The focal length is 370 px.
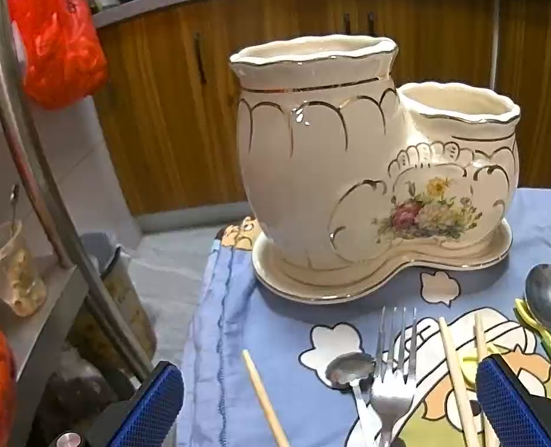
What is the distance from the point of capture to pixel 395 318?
0.685 ft

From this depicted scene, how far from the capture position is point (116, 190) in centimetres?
113.4

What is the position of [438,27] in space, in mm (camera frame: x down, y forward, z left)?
(-557, 831, -421)

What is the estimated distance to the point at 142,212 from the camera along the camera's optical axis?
122.7 centimetres

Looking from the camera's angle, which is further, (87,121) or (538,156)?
(87,121)

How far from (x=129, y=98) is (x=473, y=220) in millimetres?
1047

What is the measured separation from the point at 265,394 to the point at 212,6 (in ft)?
3.16

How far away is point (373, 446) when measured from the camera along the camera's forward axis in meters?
0.14

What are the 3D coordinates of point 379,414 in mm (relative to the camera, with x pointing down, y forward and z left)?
(95, 158, -50)

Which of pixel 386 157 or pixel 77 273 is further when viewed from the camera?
pixel 77 273

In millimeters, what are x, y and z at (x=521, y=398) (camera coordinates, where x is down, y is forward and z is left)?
(45, 71, -63)

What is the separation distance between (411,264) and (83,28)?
882 mm

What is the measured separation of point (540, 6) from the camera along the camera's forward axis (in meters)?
0.57

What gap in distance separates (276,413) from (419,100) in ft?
0.69

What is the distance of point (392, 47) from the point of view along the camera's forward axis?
0.495 feet

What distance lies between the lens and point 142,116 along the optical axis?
102.8 centimetres

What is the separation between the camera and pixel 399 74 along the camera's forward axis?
92.5 cm

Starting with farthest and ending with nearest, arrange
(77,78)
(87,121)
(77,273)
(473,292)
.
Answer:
(87,121) > (77,78) > (77,273) > (473,292)

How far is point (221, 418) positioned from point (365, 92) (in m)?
0.17

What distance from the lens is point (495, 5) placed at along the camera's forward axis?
0.76 metres

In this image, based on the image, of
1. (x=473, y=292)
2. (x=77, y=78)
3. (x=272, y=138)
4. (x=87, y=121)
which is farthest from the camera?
(x=87, y=121)

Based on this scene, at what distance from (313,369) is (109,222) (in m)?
1.05

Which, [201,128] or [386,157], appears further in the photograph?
[201,128]
